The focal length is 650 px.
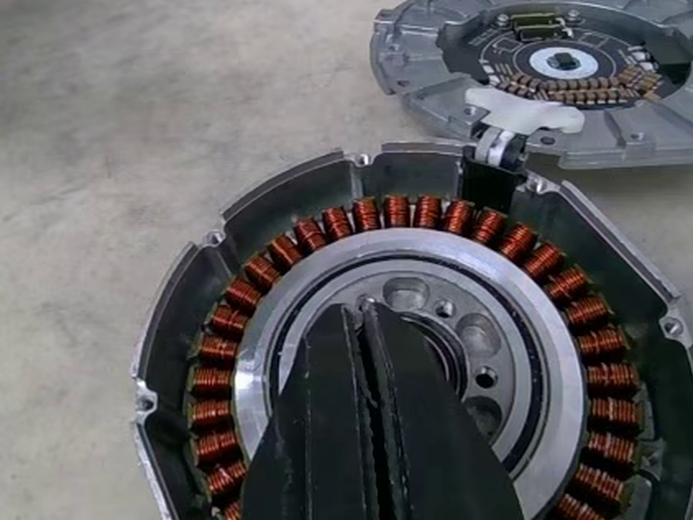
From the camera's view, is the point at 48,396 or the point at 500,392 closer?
the point at 500,392

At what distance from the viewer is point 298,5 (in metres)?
0.199

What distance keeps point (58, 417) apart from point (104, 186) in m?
0.063

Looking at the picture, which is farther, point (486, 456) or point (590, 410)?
point (590, 410)

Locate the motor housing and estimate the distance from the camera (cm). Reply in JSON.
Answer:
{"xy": [508, 379], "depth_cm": 10.8}

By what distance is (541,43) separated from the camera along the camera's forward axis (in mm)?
165

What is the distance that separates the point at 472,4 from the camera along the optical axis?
0.176 m

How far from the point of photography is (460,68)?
0.513ft

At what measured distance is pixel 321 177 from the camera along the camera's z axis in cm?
13.1

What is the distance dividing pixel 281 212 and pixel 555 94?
0.219 feet

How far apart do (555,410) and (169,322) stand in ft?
0.218

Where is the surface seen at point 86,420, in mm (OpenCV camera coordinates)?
(-55, 34, 135)

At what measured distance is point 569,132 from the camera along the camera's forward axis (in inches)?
5.09

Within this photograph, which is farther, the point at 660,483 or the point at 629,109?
the point at 629,109

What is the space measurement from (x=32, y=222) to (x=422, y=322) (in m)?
0.110

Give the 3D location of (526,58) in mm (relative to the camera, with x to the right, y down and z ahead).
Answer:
(44, -49, 161)

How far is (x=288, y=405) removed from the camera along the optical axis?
0.076m

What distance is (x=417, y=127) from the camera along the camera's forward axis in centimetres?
16.6
